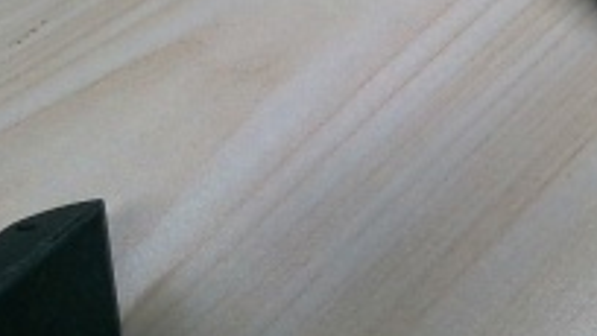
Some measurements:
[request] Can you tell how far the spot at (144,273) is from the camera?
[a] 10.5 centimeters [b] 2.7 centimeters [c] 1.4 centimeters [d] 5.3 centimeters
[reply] a
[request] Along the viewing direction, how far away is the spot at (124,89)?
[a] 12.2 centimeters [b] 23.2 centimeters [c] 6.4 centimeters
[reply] a
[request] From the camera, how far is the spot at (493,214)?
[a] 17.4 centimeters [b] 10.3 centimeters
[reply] b
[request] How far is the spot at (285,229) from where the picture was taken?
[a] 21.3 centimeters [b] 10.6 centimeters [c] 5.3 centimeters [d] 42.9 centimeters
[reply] b
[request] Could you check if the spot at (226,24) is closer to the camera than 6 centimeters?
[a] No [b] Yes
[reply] a
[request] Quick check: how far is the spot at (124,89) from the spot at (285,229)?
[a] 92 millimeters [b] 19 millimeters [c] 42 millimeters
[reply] c
